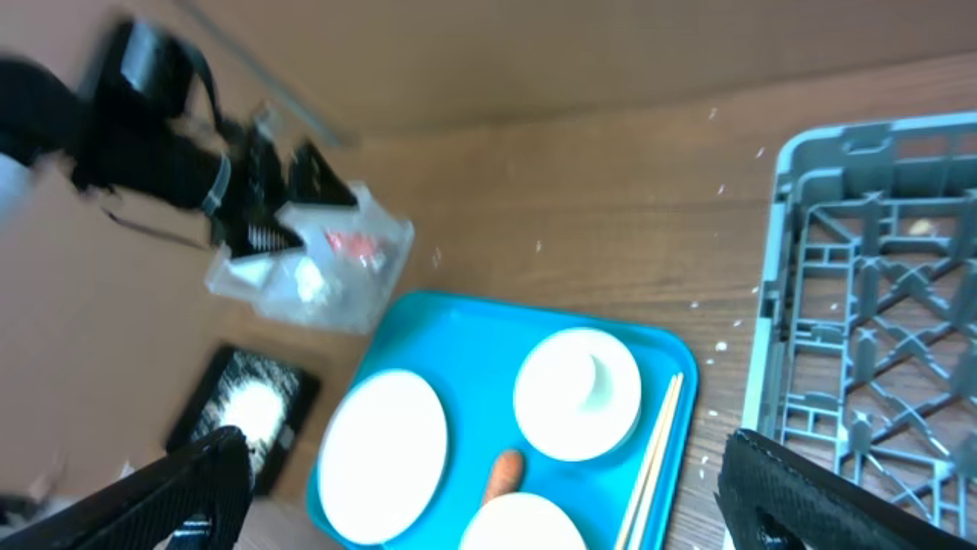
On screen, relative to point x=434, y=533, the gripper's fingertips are higher.
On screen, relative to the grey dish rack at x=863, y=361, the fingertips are lower.
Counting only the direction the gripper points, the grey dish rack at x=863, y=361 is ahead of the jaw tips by 237mm.
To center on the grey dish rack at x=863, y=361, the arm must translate right.
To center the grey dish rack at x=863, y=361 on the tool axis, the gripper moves 282mm to the right and 141mm down.
